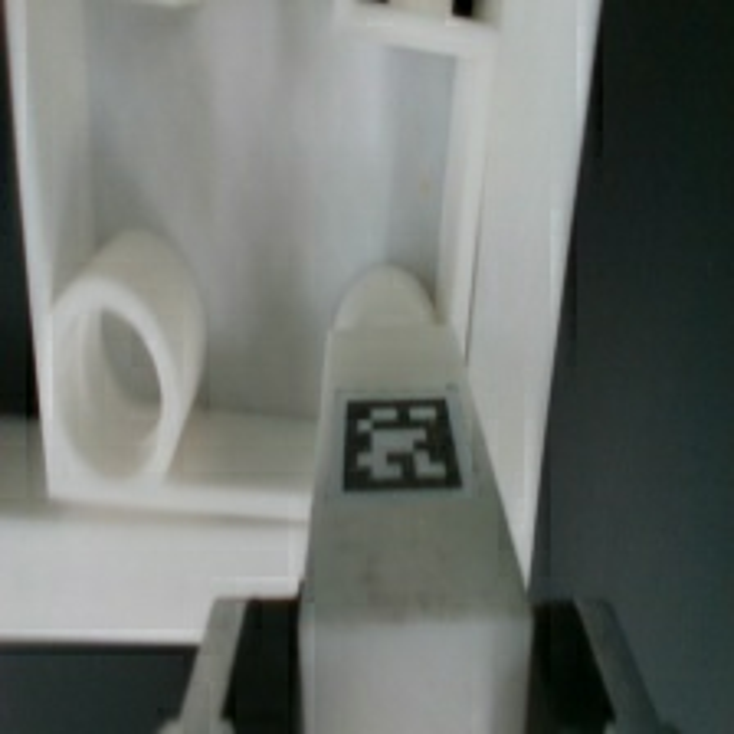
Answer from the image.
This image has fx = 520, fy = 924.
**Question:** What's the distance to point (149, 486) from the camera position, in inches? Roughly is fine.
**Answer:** About 5 inches.

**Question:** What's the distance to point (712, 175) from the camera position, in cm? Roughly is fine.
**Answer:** About 15 centimeters.

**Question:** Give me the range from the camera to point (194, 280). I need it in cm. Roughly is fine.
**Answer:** About 15 centimeters.

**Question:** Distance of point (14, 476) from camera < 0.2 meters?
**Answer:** Yep.

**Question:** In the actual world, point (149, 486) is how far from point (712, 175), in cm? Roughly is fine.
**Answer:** About 16 centimeters.

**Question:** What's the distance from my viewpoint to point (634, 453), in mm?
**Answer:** About 166 millimeters.

